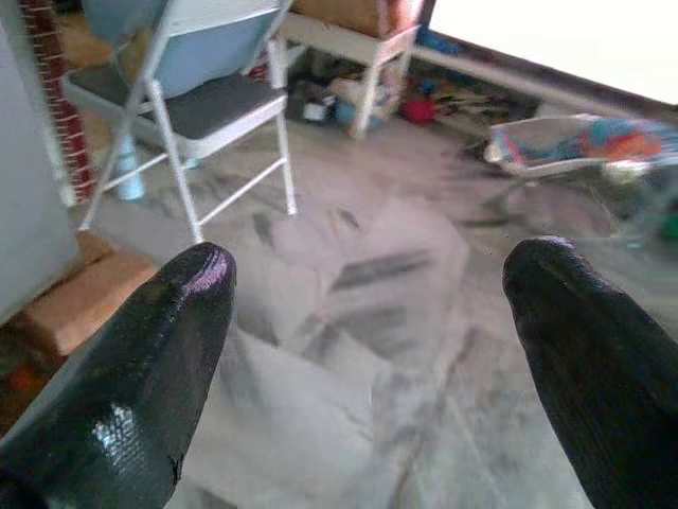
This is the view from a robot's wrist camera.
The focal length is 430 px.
The camera sees the point at <278, 283> at a depth of 1133 mm.
The direct distance between the point at <363, 317> and the point at <228, 223> works out to 504 mm.
Along the optical axis, the point at <332, 232> lies beyond the point at <363, 317> by 236 mm.
The estimated distance from the point at <445, 358> to the point at <208, 89> is 856 mm.
